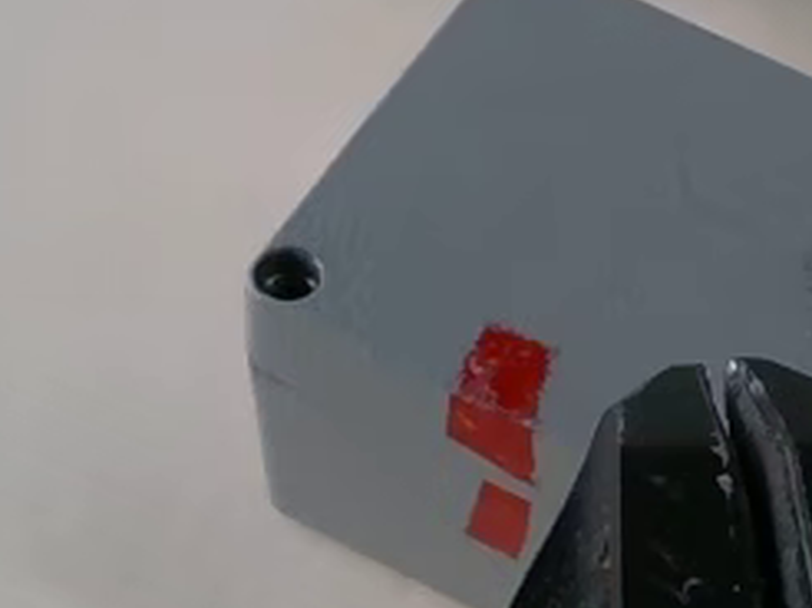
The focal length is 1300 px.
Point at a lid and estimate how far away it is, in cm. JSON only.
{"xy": [675, 183], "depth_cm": 17.1}
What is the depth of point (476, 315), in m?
0.153
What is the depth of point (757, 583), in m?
0.068
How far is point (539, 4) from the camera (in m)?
0.185
